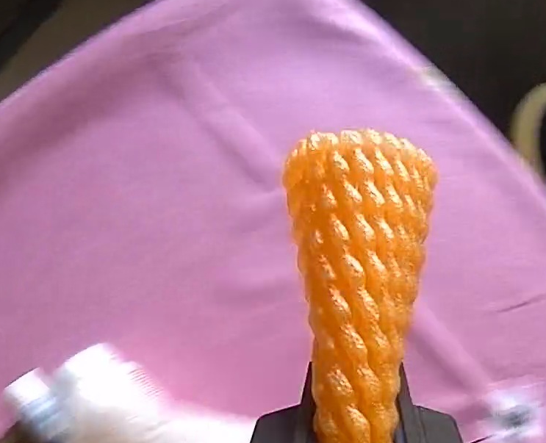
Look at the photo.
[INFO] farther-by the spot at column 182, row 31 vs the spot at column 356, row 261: 0.245m.
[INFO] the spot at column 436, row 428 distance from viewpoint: 0.081m.
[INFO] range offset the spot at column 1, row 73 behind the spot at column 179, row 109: 0.987m.
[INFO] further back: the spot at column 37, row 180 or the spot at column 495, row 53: The spot at column 495, row 53.
